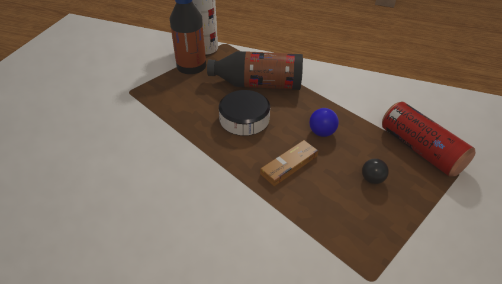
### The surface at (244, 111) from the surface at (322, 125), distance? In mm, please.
127 millimeters

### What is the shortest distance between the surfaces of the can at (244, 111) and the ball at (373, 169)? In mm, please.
169 millimeters

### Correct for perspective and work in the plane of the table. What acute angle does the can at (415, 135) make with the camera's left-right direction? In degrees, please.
55°

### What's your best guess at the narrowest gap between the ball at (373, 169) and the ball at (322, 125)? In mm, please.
75 millimeters

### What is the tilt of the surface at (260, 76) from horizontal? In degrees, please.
76°

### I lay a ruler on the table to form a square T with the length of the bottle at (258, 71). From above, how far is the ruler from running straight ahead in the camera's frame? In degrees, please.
4°

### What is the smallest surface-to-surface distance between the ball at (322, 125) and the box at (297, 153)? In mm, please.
24 millimeters

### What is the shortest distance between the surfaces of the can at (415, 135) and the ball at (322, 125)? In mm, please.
71 millimeters

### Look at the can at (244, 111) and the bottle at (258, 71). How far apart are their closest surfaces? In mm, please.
28 millimeters

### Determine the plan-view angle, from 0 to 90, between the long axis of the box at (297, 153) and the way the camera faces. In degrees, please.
49°

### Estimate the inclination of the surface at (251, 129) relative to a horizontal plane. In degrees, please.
90°

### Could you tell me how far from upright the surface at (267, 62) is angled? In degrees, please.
61°

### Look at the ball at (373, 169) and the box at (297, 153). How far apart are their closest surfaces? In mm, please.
70 millimeters

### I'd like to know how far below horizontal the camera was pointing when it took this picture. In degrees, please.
45°

